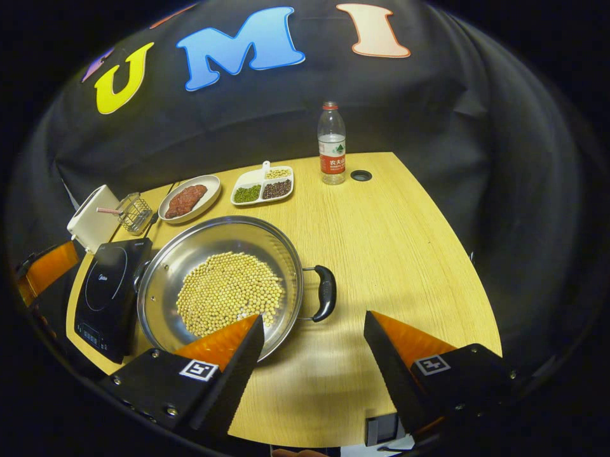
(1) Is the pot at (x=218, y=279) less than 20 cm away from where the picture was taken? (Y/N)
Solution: N
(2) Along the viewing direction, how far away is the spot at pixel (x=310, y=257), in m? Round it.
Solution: 0.33 m
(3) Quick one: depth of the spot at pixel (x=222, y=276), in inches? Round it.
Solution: 13 in
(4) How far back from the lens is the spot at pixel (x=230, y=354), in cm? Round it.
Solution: 8 cm
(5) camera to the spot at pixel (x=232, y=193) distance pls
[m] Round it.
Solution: 0.49 m
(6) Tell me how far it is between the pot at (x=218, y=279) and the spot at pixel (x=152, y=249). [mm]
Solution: 255 mm
